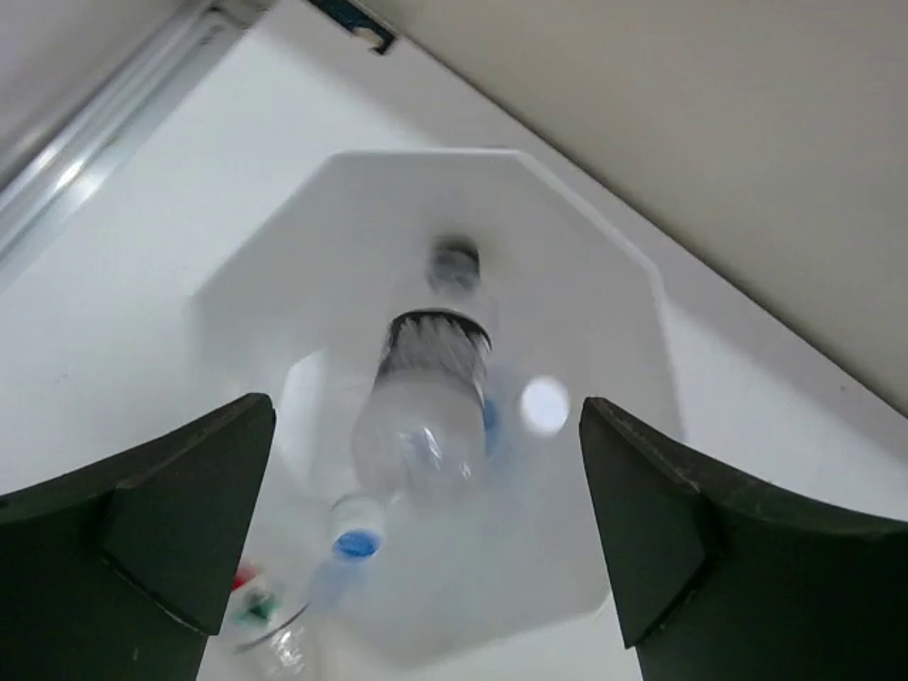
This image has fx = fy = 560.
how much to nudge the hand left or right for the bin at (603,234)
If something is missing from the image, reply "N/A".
0.082 m to the right, roughly.
